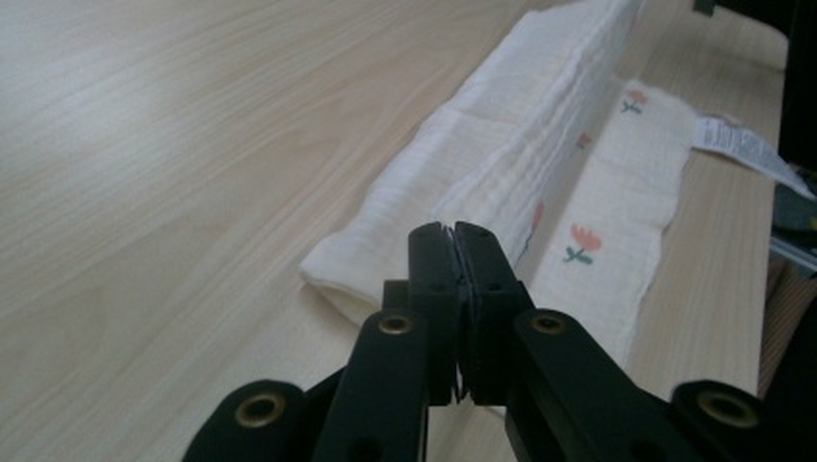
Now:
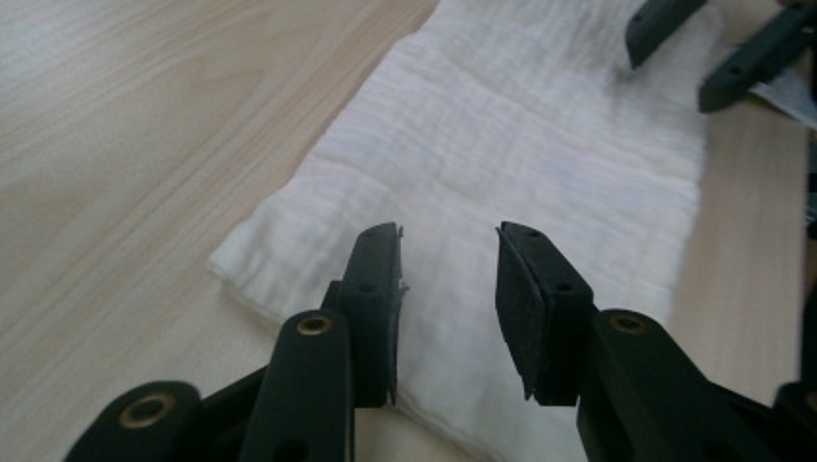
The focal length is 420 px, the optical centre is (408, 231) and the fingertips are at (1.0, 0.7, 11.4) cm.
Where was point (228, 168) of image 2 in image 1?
[317, 202]
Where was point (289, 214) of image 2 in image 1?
[361, 229]
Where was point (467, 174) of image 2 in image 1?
[488, 192]
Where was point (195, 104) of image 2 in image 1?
[294, 162]
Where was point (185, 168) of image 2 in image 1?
[289, 204]
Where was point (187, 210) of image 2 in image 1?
[290, 232]
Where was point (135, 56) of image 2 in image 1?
[253, 131]
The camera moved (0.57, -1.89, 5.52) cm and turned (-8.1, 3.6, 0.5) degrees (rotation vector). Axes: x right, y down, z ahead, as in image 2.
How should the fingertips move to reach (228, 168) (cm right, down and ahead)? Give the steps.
Match in image 1: (317, 202)
Lens distortion: small
Corrected for the turn = (317, 202) rotated by (8.1, -3.6, -0.5) degrees = (286, 141)
Shift in x = 286 − 228 = 58 px
Pixels from centre = 286 − 408 = -122 px
Depth = (focal length × move right − pixels from centre × move ahead) ÷ shift = (420 × 0.57 − (-122) × 5.52) ÷ 58 = (239.4 − (-673.44)) ÷ 58 = 912.84 ÷ 58 = 15.7 cm
Right of the camera = (x − centre x) × depth ÷ focal length = (228 − 408) × 15.7 ÷ 420 = -6.7 cm
Down from the camera = (y − centre y) × depth ÷ focal length = (168 − 231) × 15.7 ÷ 420 = -2.4 cm
Offset = (right, down, depth) − fingertips = (-6.7, -2.4, 15.7) − (1.0, 0.7, 11.4) = (-7.7, -3.1, 4.3) cm
If I closed now, would that point be between the fingertips? no
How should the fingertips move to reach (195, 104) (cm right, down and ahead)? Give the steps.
Match in image 1: (294, 162)
Lens distortion: small
Corrected for the turn = (294, 162) rotated by (8.1, -3.6, -0.5) degrees = (260, 98)
Shift in x = 260 − 195 = 65 px
Pixels from centre = 260 − 408 = -148 px
Depth = (focal length × move right − pixels from centre × move ahead) ÷ shift = (420 × 0.57 − (-148) × 5.52) ÷ 65 = (239.4 − (-816.96)) ÷ 65 = 1056.36 ÷ 65 = 16.3 cm
Right of the camera ≈ -8.4 cm
Down from the camera ≈ -5.0 cm
Offset = (right, down, depth) − fingertips = (-8.4, -5.0, 16.3) − (1.0, 0.7, 11.4) = (-9.4, -5.7, 4.9) cm
If I closed now, would that point be between the fingertips? no
